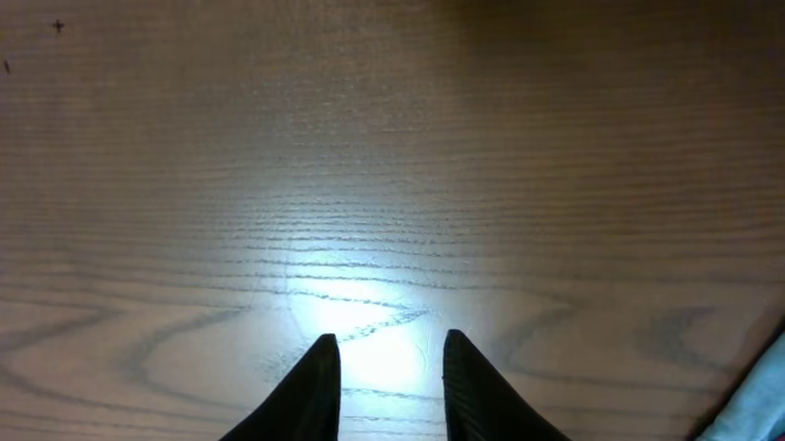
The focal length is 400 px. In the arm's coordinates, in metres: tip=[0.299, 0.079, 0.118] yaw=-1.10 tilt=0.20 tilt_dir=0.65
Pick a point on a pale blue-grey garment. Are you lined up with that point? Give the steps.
Pale blue-grey garment: pixel (751, 420)
Going straight down, the gripper lands at: (398, 226)
Gap right in the image ~ 0.206 m
Gap up in the image ~ -0.109 m
Image right, in the arm's axes = (cos(yaw), sin(yaw)) = (cos(-1.10), sin(-1.10)) = (0.454, -0.891)
Image up, in the arm's axes = (-sin(yaw), cos(yaw)) = (0.891, 0.454)
Move = gap right * image right + gap up * image up = 0.206 * (0.454, -0.891) + (-0.109) * (0.891, 0.454) = (-0.004, -0.233) m
Target = tip + move = (0.299, 0.079) + (-0.004, -0.233) = (0.295, -0.154) m
Distance to move = sqrt((-0.004)**2 + (-0.233)**2) = 0.233 m
Lined up (within 0.02 m)? 0.233 >= 0.02, so no
